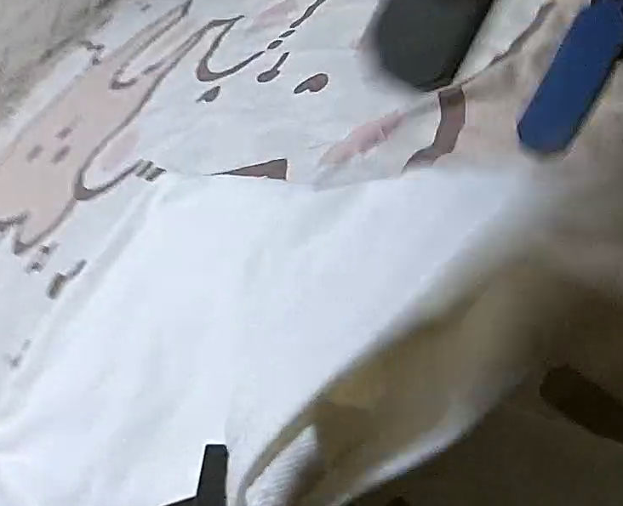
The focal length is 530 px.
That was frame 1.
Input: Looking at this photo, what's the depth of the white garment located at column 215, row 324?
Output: Approximately 0.202 meters
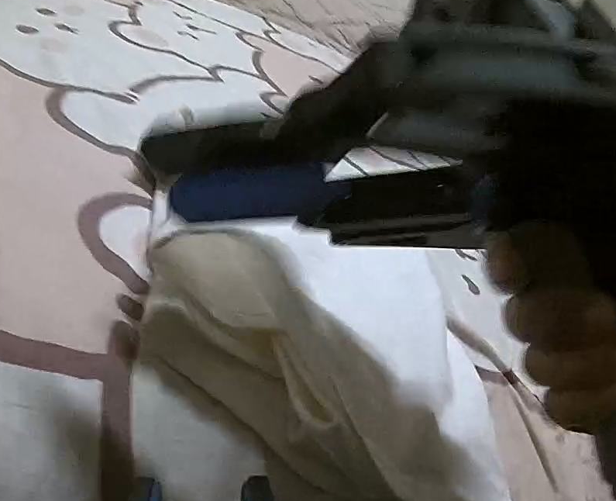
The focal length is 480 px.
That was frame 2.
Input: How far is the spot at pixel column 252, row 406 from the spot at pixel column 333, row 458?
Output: Approximately 0.037 meters
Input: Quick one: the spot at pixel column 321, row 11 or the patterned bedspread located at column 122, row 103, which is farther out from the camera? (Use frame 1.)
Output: The patterned bedspread located at column 122, row 103
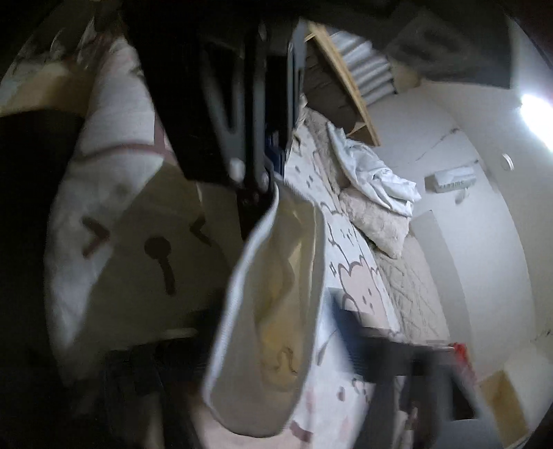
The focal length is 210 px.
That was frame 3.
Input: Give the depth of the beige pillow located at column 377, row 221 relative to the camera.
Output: Approximately 0.761 meters
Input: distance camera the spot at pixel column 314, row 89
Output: Approximately 0.725 meters
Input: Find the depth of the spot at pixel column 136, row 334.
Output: Approximately 0.092 meters
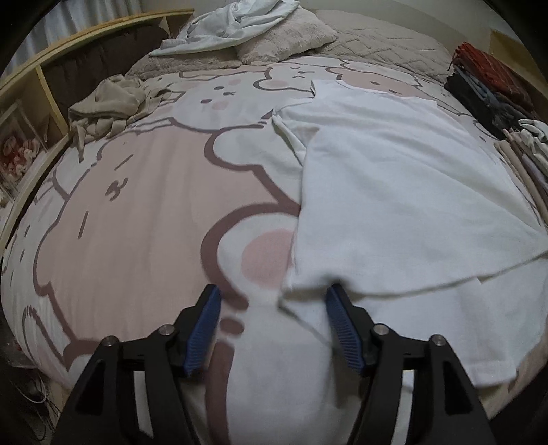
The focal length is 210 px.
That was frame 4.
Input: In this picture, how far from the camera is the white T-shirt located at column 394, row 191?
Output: Approximately 0.160 meters
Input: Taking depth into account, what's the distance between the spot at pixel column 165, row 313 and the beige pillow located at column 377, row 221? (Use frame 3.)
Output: Approximately 0.796 meters
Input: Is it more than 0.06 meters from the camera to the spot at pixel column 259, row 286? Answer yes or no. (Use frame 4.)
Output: Yes
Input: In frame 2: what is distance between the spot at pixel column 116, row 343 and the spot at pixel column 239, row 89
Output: Approximately 0.384 meters
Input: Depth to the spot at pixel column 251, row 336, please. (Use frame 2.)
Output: Approximately 0.163 meters
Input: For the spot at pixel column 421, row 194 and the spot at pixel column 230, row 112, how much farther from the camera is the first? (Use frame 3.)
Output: Approximately 1.075 meters
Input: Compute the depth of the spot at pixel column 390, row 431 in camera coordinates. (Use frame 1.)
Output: Approximately 0.090 meters
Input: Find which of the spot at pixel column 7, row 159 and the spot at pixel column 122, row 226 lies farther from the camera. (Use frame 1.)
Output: The spot at pixel column 7, row 159
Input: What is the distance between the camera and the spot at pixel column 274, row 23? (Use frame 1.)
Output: Approximately 0.417 meters
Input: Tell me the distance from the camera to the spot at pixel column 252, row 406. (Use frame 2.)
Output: Approximately 0.173 meters
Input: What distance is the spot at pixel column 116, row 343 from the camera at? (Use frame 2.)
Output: Approximately 0.165 meters
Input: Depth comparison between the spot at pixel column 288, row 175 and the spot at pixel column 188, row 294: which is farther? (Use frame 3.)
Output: The spot at pixel column 288, row 175
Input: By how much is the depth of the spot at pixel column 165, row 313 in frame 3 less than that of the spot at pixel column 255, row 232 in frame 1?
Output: 0.108 meters
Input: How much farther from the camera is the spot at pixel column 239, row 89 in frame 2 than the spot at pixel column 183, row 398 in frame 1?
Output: 0.302 meters
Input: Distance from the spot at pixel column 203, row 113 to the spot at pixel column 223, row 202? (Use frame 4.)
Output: Approximately 0.221 meters
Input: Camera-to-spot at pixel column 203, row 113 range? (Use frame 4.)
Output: Approximately 0.286 meters
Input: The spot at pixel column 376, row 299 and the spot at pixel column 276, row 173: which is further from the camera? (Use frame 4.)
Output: The spot at pixel column 276, row 173
